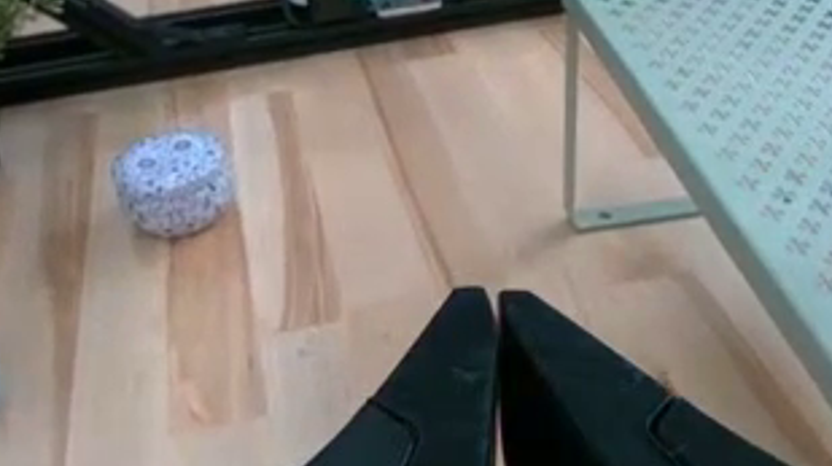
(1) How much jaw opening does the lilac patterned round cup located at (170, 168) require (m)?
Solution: ~0.060 m
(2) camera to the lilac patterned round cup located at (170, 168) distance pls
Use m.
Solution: ~0.477 m
